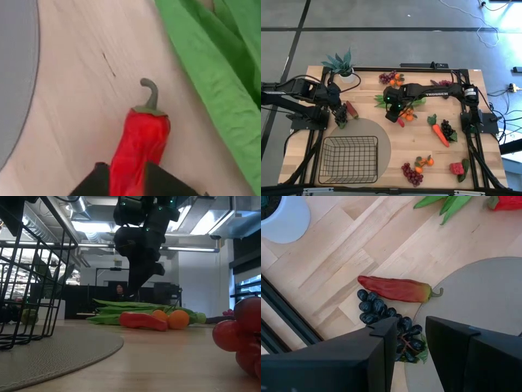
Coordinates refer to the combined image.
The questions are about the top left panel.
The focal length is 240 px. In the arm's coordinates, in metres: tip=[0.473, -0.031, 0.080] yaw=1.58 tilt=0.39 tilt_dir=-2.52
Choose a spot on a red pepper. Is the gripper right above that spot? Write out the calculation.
Red pepper: pixel (138, 149)
Going straight down, the gripper lands at: (132, 160)
Error right in the image ~ 0.004 m
Error up in the image ~ 0.007 m
Image right, in the arm's axes = (cos(yaw), sin(yaw)) = (cos(1.58), sin(1.58)) = (-0.009, 1.000)
Image up, in the arm's axes = (-sin(yaw), cos(yaw)) = (-1.000, -0.009)
Move = error right * image right + error up * image up = 0.004 * (-0.009, 1.000) + 0.007 * (-1.000, -0.009) = (-0.007, 0.004) m
Target = tip + move = (0.473, -0.031) + (-0.007, 0.004) = (0.466, -0.027) m
Distance to move = sqrt((-0.007)**2 + 0.004**2) = 0.008 m
Lined up (within 0.02 m)? 0.008 < 0.02, so yes
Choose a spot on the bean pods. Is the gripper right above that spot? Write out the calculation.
Bean pods: pixel (249, 112)
Going straight down, the gripper lands at: (132, 160)
Error right in the image ~ 0.066 m
Error up in the image ~ 0.029 m
Image right, in the arm's axes = (cos(yaw), sin(yaw)) = (cos(1.58), sin(1.58)) = (-0.009, 1.000)
Image up, in the arm's axes = (-sin(yaw), cos(yaw)) = (-1.000, -0.009)
Move = error right * image right + error up * image up = 0.066 * (-0.009, 1.000) + 0.029 * (-1.000, -0.009) = (-0.030, 0.066) m
Target = tip + move = (0.473, -0.031) + (-0.030, 0.066) = (0.443, 0.035) m
Distance to move = sqrt((-0.030)**2 + 0.066**2) = 0.072 m
Lined up (within 0.02 m)? 0.072 >= 0.02, so no
